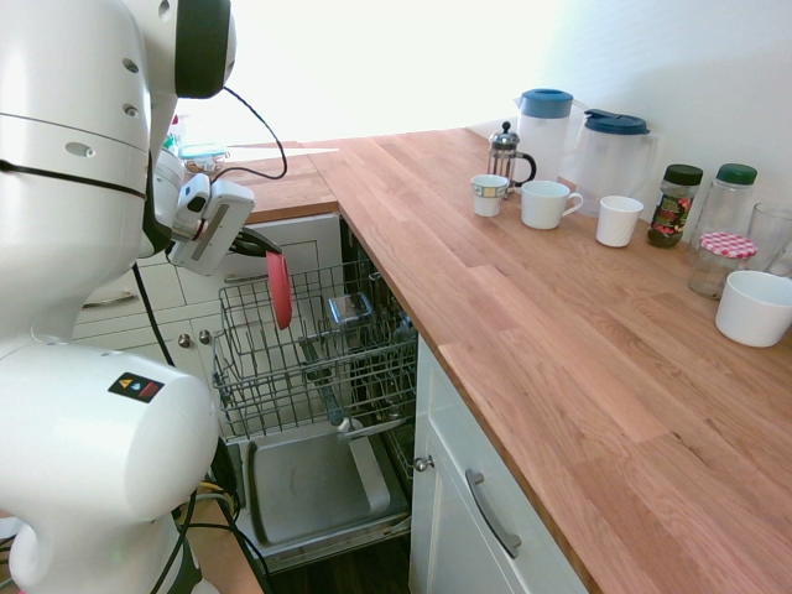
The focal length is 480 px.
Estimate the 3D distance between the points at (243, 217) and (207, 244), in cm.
9.0
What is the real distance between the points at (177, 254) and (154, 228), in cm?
22.9
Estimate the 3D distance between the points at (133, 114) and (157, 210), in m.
0.185
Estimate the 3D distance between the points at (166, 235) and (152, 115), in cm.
20.4
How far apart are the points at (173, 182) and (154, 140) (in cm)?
16.8
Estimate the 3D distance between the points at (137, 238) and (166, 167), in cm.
12.2
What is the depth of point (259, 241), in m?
0.953
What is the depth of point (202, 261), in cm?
92.8
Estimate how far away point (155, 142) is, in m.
0.584
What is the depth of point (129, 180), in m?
0.592
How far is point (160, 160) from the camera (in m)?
0.724
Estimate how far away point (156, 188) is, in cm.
71.0
